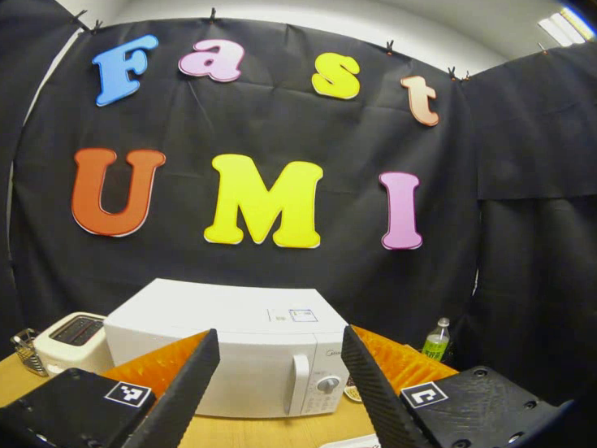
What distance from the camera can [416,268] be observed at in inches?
32.35

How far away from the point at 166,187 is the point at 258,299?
1.445ft

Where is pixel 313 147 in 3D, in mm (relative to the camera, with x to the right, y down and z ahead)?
(50, -269, 776)

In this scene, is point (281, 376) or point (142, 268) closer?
point (281, 376)

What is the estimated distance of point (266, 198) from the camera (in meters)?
0.734

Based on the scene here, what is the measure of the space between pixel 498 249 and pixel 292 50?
45.13 inches

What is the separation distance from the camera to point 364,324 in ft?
2.552

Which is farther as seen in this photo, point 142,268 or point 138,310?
point 142,268

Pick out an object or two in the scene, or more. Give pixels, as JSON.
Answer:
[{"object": "white microwave", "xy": [223, 348]}, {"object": "white toaster", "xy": [71, 336]}]

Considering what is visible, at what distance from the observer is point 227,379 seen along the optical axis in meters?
0.308

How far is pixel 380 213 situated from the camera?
79.3cm

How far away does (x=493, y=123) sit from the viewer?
2.590 feet

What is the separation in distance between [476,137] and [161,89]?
4.097 ft

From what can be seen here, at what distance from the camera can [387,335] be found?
79.6 centimetres

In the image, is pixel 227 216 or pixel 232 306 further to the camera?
pixel 227 216

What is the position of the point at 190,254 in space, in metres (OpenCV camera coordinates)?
(-0.302, 0.099, 0.679)

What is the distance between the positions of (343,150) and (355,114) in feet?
0.561

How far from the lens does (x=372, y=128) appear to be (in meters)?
0.810
